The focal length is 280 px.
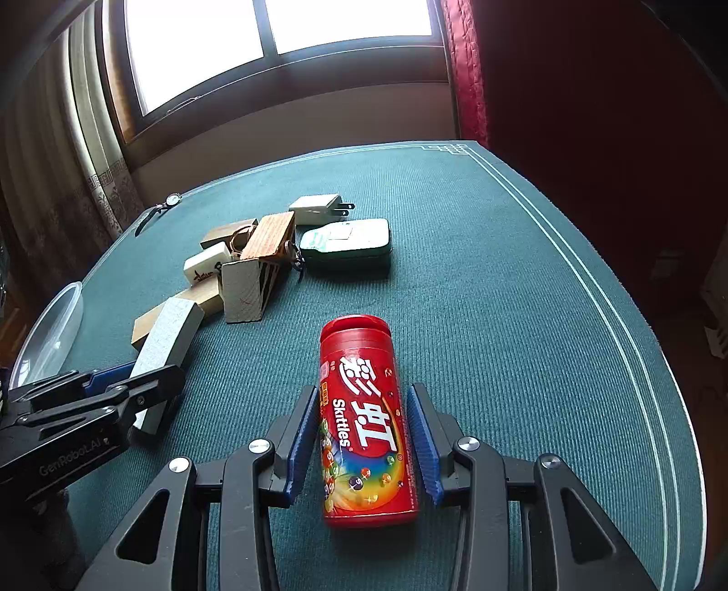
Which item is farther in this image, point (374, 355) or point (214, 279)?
point (214, 279)

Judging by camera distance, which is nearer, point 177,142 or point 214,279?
point 214,279

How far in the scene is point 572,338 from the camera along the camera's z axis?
0.429ft

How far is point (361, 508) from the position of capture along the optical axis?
0.246ft

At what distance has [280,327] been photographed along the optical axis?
0.166m

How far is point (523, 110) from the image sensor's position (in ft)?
1.129

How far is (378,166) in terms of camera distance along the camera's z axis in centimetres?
34.3

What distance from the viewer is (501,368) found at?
0.419 feet

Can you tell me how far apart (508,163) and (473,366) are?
1.624 ft

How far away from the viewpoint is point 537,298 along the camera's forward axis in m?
0.154

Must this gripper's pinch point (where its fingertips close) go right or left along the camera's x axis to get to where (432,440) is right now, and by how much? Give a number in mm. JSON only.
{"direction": "right", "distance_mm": 20}

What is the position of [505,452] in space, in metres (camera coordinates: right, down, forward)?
(0.060, 0.058, 0.100)

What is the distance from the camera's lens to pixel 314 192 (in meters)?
0.302

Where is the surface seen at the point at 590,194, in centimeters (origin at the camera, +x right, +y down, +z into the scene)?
(42.1, -23.4, 35.7)

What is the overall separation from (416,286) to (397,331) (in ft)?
0.124

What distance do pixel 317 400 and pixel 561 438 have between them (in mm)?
113

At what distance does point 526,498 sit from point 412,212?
235 millimetres

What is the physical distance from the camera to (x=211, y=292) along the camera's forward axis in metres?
0.179

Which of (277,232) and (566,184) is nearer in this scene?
(277,232)

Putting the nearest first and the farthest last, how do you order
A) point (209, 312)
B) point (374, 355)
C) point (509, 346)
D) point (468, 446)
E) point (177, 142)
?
point (468, 446), point (374, 355), point (509, 346), point (209, 312), point (177, 142)

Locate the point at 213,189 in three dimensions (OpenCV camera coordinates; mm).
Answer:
(-282, -240, 421)

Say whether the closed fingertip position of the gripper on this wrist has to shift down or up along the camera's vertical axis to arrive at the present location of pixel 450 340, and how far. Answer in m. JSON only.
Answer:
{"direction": "up", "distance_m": 0.025}

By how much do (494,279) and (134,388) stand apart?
0.225m

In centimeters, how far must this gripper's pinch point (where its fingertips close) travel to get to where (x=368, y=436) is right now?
4.0

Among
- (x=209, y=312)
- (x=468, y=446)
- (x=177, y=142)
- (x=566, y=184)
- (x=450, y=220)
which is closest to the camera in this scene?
(x=468, y=446)

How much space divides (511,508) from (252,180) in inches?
19.77

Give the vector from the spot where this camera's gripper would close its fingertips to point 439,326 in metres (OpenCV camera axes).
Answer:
(0.040, -0.032, 0.022)
